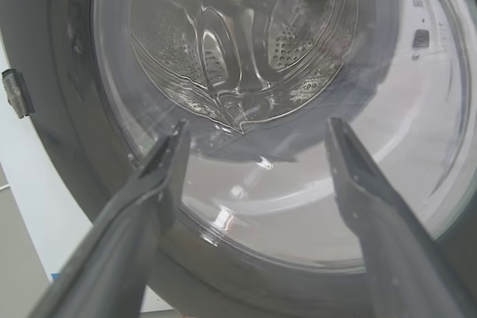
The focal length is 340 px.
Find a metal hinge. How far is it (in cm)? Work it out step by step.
Location: (12, 81)
Edge pixels: (9, 68), (24, 116)
Apparent size = sqrt((24 - 9)**2 + (116 - 68)**2) = 50 px
Real size ~ 4.9 cm
Depth = focal length * real size / apparent size = 340 * 4.9 / 50 = 33.3 cm
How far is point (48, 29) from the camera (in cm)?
31.4
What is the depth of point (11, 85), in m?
0.323
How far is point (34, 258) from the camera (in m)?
0.686
